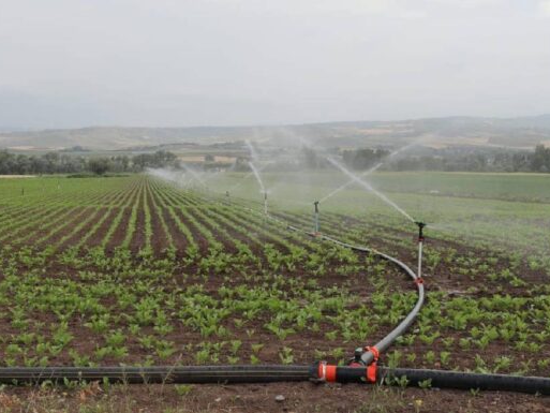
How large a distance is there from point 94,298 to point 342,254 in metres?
6.54

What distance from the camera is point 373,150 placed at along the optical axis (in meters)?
43.0

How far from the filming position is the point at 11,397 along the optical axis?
18.3ft

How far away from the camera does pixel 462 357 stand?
678 cm

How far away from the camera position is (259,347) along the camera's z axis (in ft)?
23.7

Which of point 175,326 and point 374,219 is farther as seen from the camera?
point 374,219

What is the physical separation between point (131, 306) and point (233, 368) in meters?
4.23

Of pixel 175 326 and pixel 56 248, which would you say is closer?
pixel 175 326

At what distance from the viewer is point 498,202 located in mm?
40400

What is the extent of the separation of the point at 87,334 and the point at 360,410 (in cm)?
438

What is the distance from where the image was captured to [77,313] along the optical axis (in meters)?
9.20

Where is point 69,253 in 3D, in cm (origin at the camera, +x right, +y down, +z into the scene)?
(-548, 126, 1565)

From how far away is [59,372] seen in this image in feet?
19.6

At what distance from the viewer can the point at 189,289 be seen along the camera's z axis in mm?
10853

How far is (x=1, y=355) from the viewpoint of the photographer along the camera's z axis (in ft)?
23.3

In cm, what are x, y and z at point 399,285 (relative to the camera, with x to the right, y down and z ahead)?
(238, 152, 1115)

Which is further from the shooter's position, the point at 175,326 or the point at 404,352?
the point at 175,326

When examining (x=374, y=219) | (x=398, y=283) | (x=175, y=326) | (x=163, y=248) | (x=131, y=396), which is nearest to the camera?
(x=131, y=396)

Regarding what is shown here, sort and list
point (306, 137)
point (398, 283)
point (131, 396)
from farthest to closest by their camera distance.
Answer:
1. point (306, 137)
2. point (398, 283)
3. point (131, 396)

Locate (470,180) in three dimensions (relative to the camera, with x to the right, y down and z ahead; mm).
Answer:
(21505, -2835, 64063)

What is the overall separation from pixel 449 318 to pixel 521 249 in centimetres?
828

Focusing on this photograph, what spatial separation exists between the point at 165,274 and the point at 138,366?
637 cm

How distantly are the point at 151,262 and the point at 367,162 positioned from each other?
107ft
